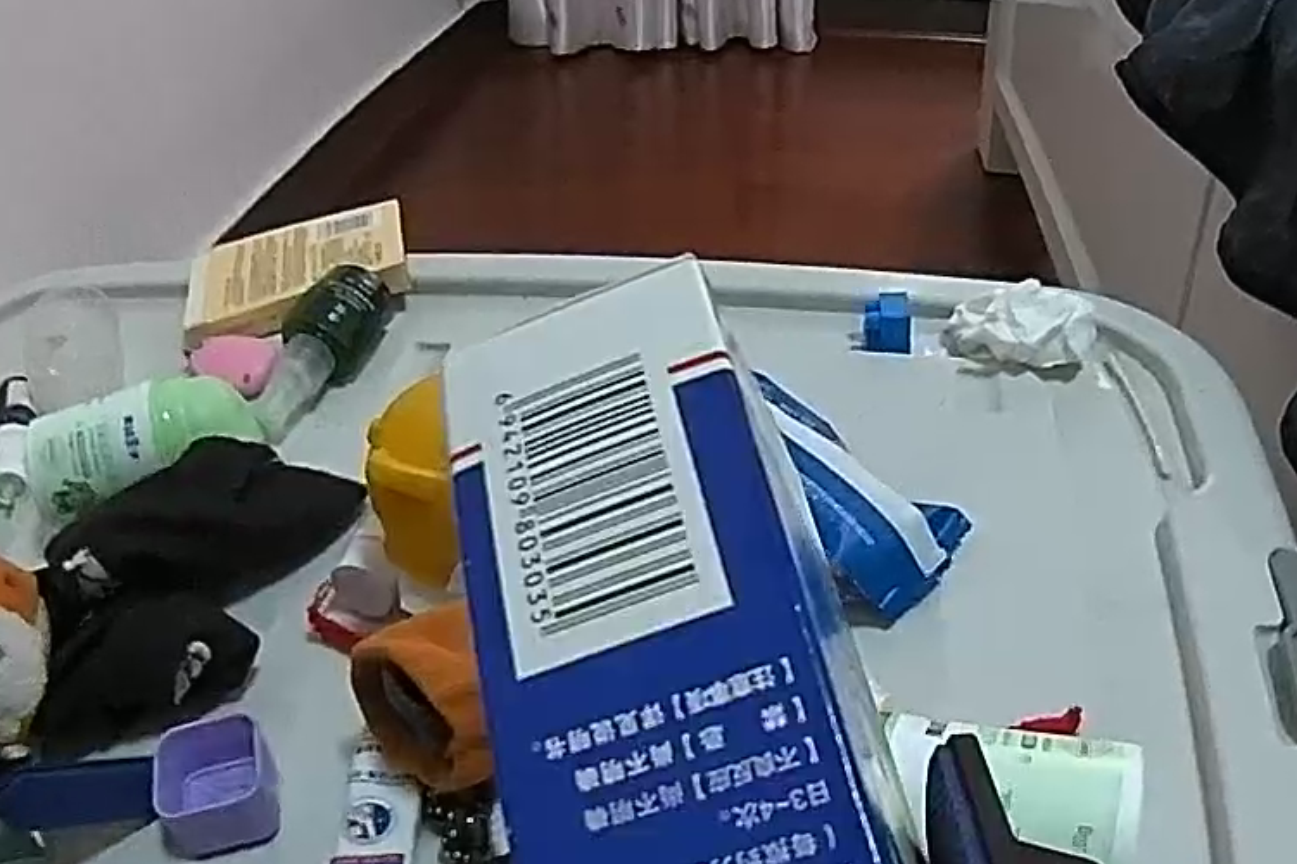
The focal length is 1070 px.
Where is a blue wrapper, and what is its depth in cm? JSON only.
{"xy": [874, 531], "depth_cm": 31.1}
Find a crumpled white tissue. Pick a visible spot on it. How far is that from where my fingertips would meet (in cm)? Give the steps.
Where the fingertips would meet: pixel (787, 813), depth: about 12.9 cm
Crumpled white tissue: pixel (1021, 327), depth: about 39.6 cm
Forward = object depth - fingertip depth = 39.6 - 12.9 = 26.7 cm
Right of the fingertips: about 9.2 cm
Down from the fingertips: about -11.1 cm
Total distance = sqrt(forward^2 + right^2 + down^2) = sqrt(26.7^2 + 9.2^2 + (-11.1)^2) = 30.3 cm
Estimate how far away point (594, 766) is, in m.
0.09
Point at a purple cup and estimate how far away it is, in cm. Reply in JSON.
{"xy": [221, 785], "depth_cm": 25.2}
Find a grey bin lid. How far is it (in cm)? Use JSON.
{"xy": [1220, 565], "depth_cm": 31.9}
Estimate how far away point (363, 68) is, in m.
1.47
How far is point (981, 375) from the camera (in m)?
0.41
